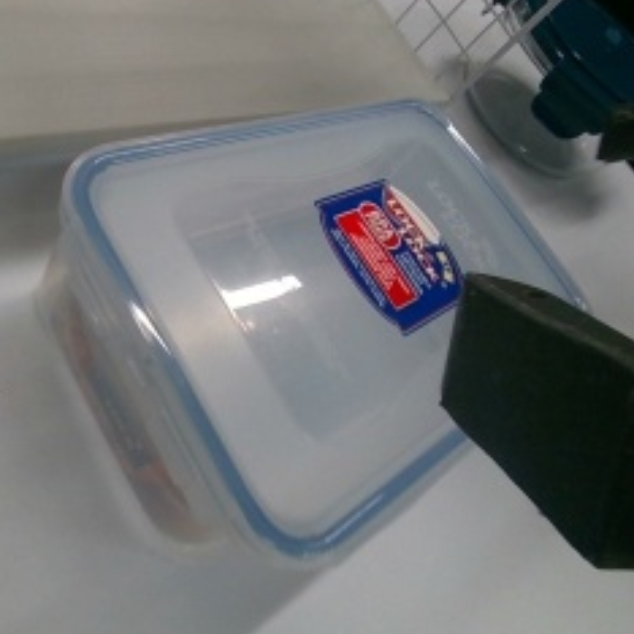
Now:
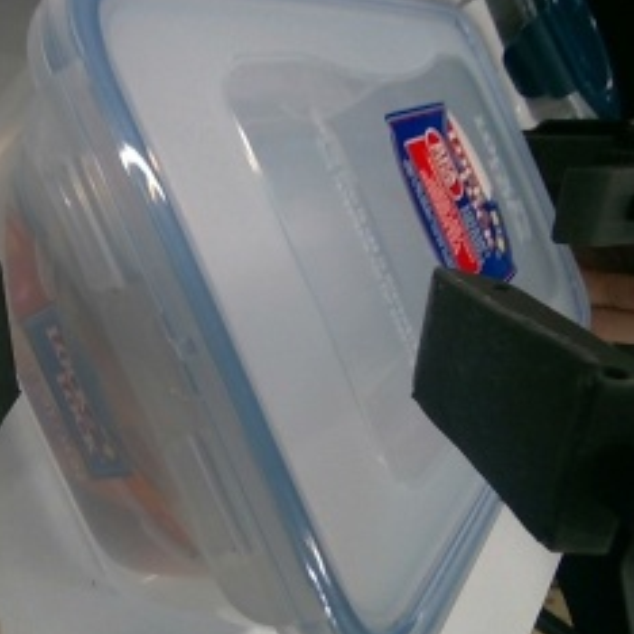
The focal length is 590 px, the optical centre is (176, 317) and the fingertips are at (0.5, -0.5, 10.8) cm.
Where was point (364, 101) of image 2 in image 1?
[296, 195]
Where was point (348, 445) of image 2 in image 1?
[263, 412]
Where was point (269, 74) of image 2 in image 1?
[211, 197]
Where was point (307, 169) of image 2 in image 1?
[238, 251]
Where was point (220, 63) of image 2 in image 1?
[173, 199]
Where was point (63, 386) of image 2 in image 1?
[110, 407]
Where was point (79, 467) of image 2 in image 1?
[128, 462]
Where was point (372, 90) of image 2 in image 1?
[306, 186]
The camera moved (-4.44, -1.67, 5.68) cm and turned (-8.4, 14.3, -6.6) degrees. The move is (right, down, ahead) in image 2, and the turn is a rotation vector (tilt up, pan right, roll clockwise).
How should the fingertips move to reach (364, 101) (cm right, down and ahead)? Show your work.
Same point in image 1: (296, 195)
Lens distortion: small
Without the rotation = (296, 195) rotated by (8.4, -14.3, 6.6) degrees = (167, 112)
Shift in x = 167 - 364 = -197 px
Pixels from centre = 167 - 176 = -9 px
Depth = (focal length × move right - pixels from centre × move ahead) / shift = (590 × (-4.44) - (-9) × 5.68) / (-197) = (-2619.6 - (-51.12)) / (-197) = -2568.48 / (-197) = 13.0 cm
Right of the camera = (x - centre x) × depth / focal length = (364 - 176) × 13.0 / 590 = 4.1 cm
Down from the camera = (y - centre y) × depth / focal length = (101 - 317) × 13.0 / 590 = -4.8 cm
From the fingertips = (right, down, depth) - fingertips = (4.1, -4.8, 13.0) - (0.5, -0.5, 10.8) = (3.6, -4.3, 2.2) cm
Between the fingers? no
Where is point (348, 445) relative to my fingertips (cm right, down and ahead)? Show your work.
Same point in image 1: (263, 412)
Lens distortion: small
Without the rotation = (263, 412) rotated by (8.4, -14.3, 6.6) degrees = (108, 325)
Shift in x = 108 - 348 = -240 px
Pixels from centre = 108 - 176 = -68 px
Depth = (focal length × move right - pixels from centre × move ahead) / shift = (590 × (-4.44) - (-68) × 5.68) / (-240) = (-2619.6 - (-386.24)) / (-240) = -2233.36 / (-240) = 9.3 cm
Right of the camera = (x - centre x) × depth / focal length = (348 - 176) × 9.3 / 590 = 2.7 cm
Down from the camera = (y - centre y) × depth / focal length = (445 - 317) × 9.3 / 590 = 2.0 cm
From the fingertips = (right, down, depth) - fingertips = (2.7, 2.0, 9.3) - (0.5, -0.5, 10.8) = (2.2, 2.5, -1.5) cm
Between the fingers? no
